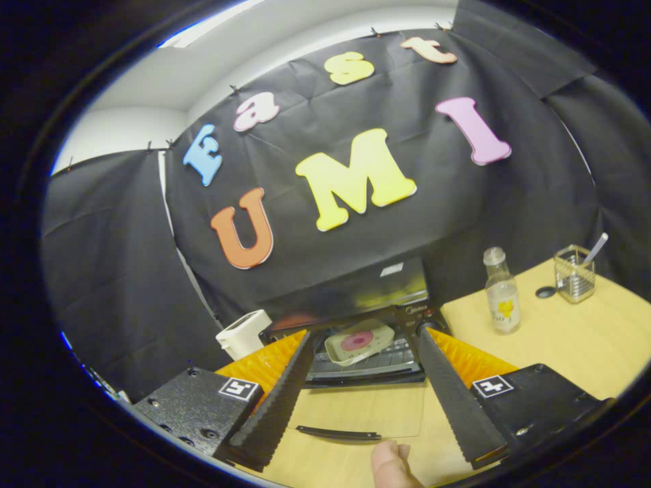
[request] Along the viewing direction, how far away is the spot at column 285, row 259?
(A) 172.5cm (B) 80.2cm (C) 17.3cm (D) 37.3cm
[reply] B
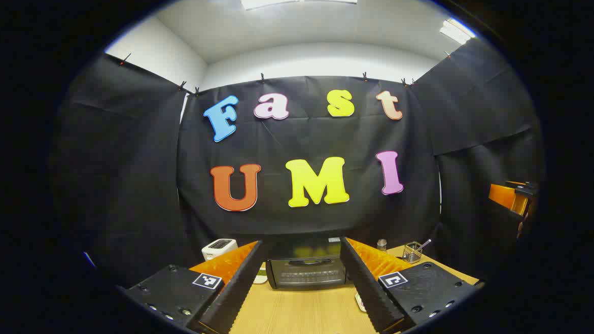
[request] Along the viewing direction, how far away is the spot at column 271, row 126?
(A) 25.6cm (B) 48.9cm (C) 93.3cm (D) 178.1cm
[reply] C
